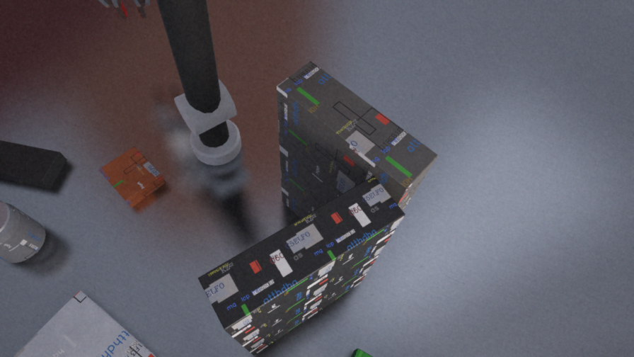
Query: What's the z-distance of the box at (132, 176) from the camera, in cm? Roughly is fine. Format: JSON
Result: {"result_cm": 67}
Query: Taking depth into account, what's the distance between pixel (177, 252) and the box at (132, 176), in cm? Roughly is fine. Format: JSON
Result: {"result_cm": 16}
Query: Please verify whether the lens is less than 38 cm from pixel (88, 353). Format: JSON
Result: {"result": false}
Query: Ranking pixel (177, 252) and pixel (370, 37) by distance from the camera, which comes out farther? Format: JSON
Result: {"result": "pixel (370, 37)"}
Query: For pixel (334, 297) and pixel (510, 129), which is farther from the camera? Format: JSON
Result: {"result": "pixel (510, 129)"}
